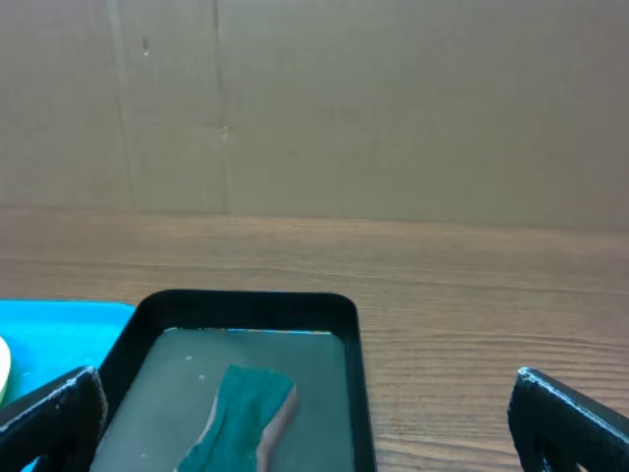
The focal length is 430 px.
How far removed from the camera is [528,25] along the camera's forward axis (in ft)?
1.693

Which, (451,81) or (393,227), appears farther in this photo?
(393,227)

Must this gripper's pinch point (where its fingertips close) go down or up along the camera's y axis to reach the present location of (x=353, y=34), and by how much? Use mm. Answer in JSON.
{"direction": "up", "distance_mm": 287}

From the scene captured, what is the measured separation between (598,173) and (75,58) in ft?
2.400

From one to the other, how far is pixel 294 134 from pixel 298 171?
0.053 metres

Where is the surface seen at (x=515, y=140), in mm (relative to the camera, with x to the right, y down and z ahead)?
(271, -128, 576)

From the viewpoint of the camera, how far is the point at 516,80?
0.543 m

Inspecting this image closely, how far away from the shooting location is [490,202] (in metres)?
0.616

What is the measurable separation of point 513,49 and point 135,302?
534mm

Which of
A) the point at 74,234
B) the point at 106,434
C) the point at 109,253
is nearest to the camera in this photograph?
the point at 106,434

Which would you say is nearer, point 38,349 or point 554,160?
point 38,349

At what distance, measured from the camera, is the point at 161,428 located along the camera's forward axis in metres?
0.295

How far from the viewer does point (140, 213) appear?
2.106 feet

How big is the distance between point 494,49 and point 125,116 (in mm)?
500

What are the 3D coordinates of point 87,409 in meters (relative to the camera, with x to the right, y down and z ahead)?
(-0.048, 0.037, 0.088)

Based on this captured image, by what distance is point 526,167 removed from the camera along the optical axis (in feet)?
1.935

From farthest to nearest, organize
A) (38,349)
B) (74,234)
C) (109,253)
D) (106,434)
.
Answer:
(74,234)
(109,253)
(38,349)
(106,434)

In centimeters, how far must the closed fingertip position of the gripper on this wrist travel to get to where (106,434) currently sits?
26.0

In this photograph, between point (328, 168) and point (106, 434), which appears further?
point (328, 168)

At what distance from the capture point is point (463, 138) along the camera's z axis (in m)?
0.578

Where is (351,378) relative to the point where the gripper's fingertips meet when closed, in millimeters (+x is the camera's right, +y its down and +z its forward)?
(32, 78, 242)

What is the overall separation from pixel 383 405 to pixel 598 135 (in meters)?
0.482

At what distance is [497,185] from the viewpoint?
603mm

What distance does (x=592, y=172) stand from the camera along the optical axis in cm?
58.7

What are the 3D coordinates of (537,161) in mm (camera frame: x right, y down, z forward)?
(306, -102, 586)

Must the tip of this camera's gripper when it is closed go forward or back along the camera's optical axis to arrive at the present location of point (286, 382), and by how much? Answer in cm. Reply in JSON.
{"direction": "forward", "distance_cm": 20.8}

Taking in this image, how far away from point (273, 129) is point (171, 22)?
186 millimetres
